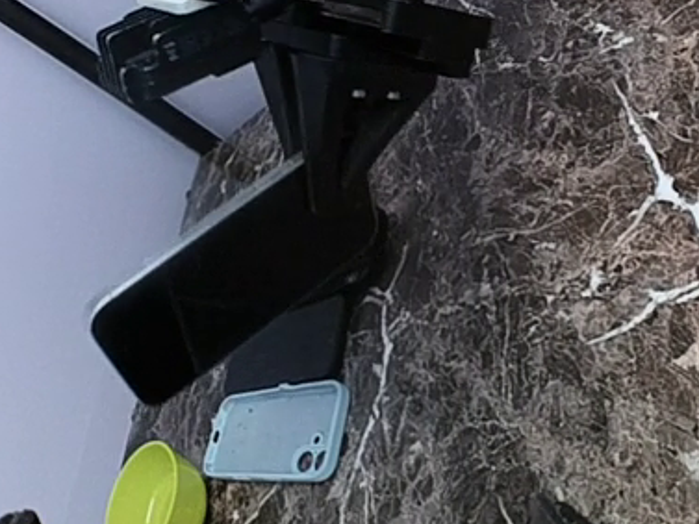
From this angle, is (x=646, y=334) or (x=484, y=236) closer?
(x=646, y=334)

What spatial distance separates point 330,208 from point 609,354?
0.171 m

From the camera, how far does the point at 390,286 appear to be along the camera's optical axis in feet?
1.575

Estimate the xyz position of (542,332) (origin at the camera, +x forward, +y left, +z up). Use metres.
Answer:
(0.362, -0.113, -0.042)

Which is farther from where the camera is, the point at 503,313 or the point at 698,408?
the point at 503,313

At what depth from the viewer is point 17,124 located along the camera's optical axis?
2.447 ft

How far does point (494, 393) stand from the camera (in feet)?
1.204

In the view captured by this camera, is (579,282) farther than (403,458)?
No

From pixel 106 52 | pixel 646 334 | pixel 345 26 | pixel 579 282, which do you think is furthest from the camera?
pixel 579 282

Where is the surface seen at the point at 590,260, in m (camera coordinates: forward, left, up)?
(0.359, -0.143, -0.001)

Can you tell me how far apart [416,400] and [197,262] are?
211 mm

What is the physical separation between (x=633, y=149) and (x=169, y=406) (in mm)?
500

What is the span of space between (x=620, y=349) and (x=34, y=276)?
63.9 cm

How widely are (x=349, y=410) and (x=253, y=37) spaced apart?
305mm

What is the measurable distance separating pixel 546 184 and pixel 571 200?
29 millimetres

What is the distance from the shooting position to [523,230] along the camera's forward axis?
0.410 m

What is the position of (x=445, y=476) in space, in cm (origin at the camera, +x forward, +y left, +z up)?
(36.1, -5.9, -12.7)

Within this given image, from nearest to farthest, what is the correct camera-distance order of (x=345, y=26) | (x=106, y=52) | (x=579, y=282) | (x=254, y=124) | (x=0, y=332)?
(x=106, y=52), (x=345, y=26), (x=579, y=282), (x=0, y=332), (x=254, y=124)

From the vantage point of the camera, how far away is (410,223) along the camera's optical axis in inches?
19.68

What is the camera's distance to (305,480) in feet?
1.414

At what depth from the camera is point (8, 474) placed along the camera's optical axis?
1.900 feet

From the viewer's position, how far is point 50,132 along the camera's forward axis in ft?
2.568

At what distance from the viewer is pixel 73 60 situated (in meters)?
0.841
